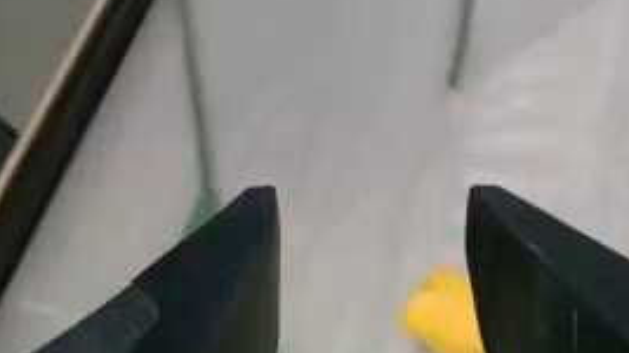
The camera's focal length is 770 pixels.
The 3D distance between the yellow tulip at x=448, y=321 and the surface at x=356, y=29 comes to 18.9 cm.
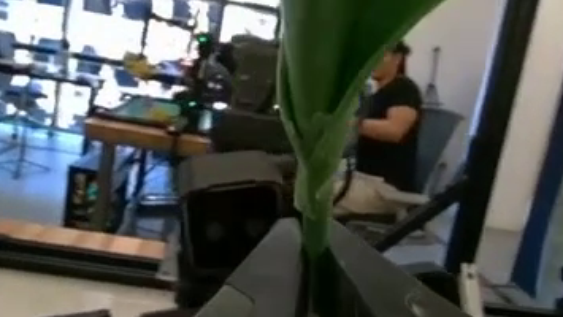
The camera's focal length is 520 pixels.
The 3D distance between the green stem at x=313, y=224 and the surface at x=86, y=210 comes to 270.5 cm.
